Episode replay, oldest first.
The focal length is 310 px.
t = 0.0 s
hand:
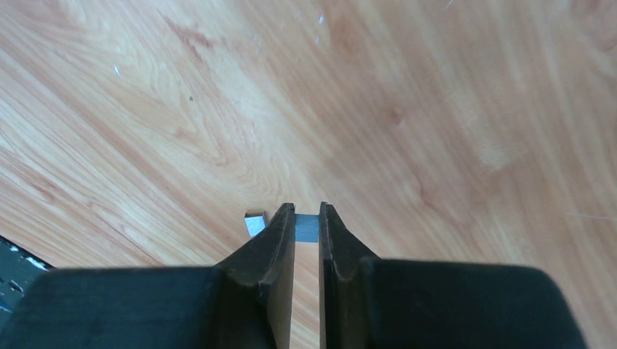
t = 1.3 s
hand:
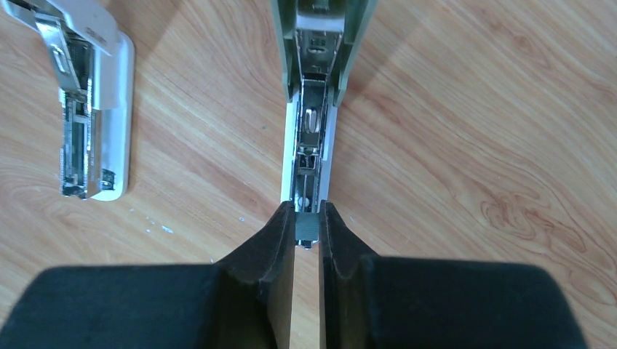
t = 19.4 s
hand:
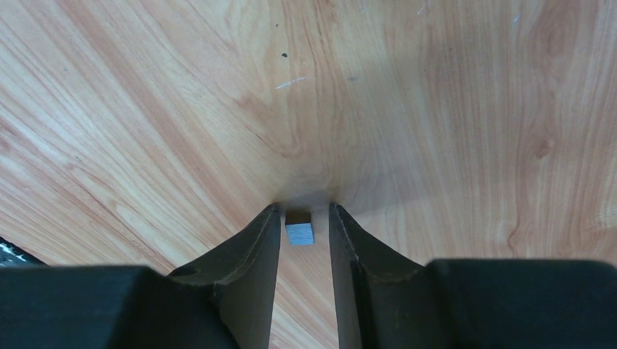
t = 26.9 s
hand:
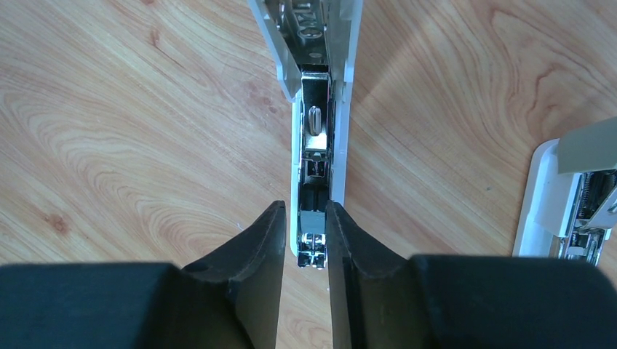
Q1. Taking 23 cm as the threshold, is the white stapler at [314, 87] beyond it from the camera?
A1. No.

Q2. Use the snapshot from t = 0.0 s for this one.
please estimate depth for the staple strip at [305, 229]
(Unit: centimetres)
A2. 15.1

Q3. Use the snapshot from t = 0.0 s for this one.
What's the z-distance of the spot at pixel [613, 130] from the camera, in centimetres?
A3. 17.3

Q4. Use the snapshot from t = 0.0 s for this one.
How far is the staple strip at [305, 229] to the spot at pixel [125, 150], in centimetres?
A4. 11.8

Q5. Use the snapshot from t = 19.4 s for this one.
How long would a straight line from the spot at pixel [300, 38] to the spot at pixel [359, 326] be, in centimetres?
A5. 8.3

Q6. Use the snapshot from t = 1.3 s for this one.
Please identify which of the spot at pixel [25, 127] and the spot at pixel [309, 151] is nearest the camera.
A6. spot at pixel [309, 151]

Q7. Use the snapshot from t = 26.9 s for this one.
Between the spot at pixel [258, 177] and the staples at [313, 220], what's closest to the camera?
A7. staples at [313, 220]

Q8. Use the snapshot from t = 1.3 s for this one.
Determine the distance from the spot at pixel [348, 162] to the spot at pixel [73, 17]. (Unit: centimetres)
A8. 15.8

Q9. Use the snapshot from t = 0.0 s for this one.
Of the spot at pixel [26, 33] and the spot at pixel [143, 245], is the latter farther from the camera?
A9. Yes.

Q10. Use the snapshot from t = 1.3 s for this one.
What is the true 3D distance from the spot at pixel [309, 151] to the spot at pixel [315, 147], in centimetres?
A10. 0.4

